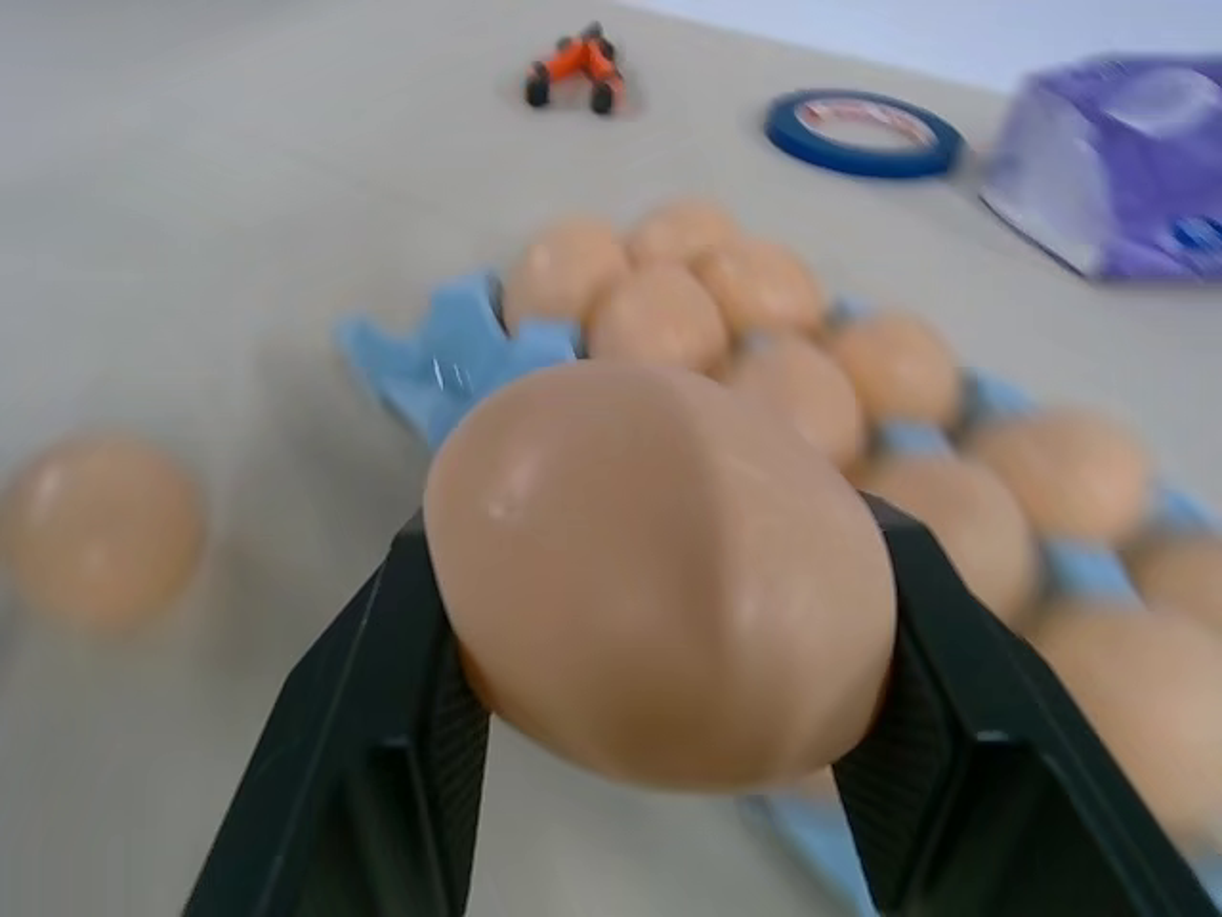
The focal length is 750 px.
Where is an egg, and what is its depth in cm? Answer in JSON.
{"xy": [659, 570], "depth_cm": 6.4}
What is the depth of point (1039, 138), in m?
0.361
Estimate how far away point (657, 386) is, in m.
0.075
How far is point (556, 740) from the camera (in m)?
0.065
